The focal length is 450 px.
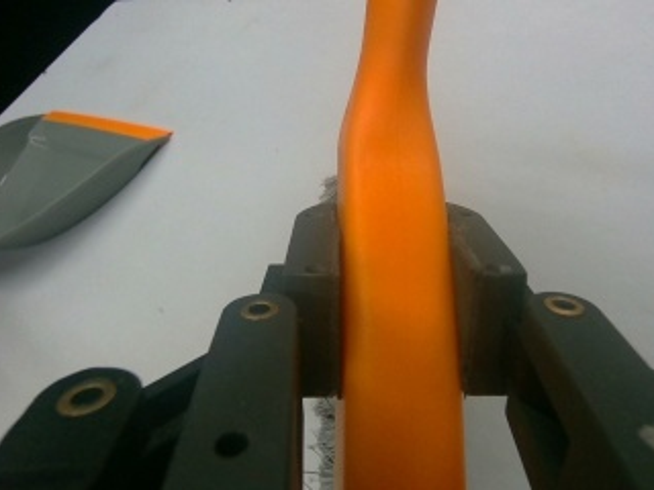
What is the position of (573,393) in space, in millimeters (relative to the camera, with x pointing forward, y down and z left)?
(54, 19, -31)

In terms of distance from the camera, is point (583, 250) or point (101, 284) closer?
point (583, 250)

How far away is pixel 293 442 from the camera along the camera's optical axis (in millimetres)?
49

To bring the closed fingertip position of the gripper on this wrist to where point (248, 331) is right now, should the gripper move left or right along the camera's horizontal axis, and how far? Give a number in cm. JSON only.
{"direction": "left", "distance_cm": 2.7}

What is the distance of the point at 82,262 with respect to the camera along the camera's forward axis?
30.4 centimetres

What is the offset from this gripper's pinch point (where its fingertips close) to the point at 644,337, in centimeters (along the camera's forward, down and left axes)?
(4.6, 2.8, -10.3)

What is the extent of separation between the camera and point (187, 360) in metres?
0.230

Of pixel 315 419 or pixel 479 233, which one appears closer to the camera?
pixel 479 233

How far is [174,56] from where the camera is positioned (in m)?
0.413

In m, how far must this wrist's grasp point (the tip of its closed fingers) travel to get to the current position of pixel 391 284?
0.031

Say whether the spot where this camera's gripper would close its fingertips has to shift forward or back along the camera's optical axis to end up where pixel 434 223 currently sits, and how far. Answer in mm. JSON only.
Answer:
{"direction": "back", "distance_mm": 29}

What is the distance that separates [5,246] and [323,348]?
31.3cm

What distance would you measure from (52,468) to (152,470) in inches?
0.62

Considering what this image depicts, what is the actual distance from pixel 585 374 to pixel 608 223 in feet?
0.525

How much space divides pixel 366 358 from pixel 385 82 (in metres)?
0.050

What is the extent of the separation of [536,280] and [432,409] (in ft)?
0.429

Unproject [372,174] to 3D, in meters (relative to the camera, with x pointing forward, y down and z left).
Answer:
(0.078, -0.012, -0.008)

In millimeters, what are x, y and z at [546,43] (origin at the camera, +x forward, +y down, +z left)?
(255, -120, -130)

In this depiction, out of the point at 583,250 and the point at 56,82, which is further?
the point at 56,82

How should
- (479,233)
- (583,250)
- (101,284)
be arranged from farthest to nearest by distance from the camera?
(101,284)
(583,250)
(479,233)

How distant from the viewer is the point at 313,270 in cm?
7.8

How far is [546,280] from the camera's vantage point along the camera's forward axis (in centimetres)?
18.3

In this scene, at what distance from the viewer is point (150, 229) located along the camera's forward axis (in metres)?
0.296

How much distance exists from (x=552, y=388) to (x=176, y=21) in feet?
1.618

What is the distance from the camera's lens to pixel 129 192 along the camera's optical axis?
32.5 centimetres

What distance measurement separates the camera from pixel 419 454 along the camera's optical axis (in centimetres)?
7.3

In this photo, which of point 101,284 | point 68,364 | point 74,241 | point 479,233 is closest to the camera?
point 479,233
